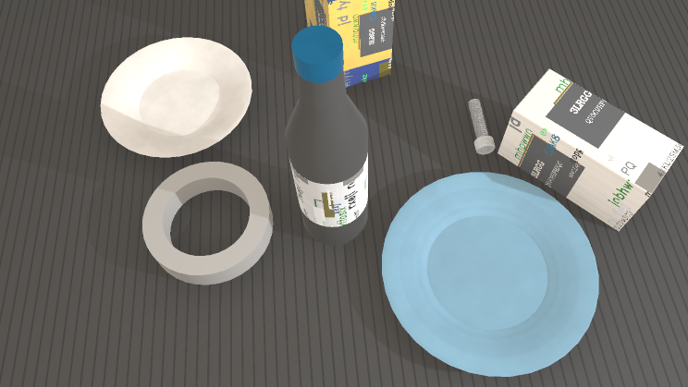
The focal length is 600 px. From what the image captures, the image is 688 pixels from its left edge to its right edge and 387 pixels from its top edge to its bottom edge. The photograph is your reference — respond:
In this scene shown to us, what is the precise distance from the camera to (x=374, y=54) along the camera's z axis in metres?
0.589

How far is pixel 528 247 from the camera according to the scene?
0.527 meters

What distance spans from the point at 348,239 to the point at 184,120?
0.692 feet

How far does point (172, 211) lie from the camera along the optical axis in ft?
1.809

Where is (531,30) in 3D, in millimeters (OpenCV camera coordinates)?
(208, -182, 651)

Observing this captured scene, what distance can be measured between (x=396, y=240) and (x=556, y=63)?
0.277 meters

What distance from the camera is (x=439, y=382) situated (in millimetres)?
480

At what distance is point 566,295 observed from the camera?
49.9 centimetres

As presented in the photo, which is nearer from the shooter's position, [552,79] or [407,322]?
[407,322]

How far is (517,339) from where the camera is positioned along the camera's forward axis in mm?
485

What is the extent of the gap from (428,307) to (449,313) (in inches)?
0.76

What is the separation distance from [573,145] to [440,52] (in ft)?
0.670

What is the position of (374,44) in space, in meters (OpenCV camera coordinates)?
(0.030, -0.145, 0.577)

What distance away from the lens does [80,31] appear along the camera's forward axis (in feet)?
2.191

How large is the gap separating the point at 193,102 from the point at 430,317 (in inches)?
12.63

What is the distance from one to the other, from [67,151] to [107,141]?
3.8 centimetres

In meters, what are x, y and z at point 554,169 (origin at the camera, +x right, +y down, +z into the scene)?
(0.191, -0.022, 0.534)

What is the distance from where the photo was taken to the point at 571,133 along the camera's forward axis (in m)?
0.500

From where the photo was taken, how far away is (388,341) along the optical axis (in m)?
0.497
